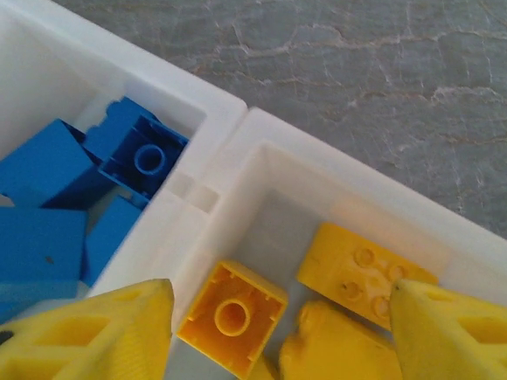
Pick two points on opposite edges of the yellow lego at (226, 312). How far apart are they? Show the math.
Physical size ≈ 3.2 cm
Opposite edges: (197, 295), (268, 338)
Size in the image = sqrt((268 - 197)^2 + (338 - 295)^2) = 83 px
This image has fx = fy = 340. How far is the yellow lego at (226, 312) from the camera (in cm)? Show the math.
Depth = focal length * physical size / size in the image = 340 * 3.2 / 83 = 13.1 cm
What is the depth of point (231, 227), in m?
0.13
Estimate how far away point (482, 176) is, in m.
0.19
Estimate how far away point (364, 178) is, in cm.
10.8
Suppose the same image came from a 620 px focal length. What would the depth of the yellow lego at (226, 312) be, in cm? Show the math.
Depth = focal length * physical size / size in the image = 620 * 3.2 / 83 = 23.9 cm
